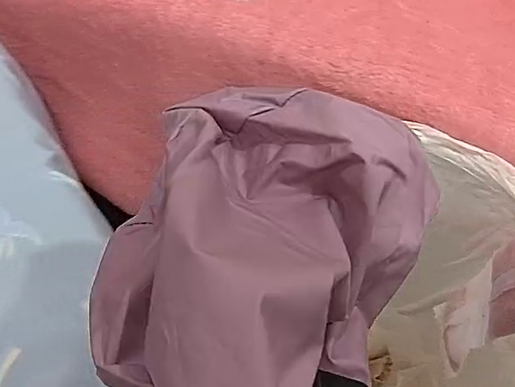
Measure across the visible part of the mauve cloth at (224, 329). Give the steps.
Actual size ≈ 5.8 cm
Edge pixels: (90, 307), (366, 354)
Size in the image = √((366 - 90)² + (354 - 307)²) = 280 px
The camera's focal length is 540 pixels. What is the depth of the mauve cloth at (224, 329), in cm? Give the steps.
Distance from the camera = focal length × actual size / size in the image = 540 × 5.8 / 280 = 11.2 cm
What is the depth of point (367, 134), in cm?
12.9
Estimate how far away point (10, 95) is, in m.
0.355
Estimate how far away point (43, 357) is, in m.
0.229
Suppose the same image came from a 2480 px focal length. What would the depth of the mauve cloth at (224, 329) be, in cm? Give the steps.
Distance from the camera = focal length × actual size / size in the image = 2480 × 5.8 / 280 = 51.4 cm
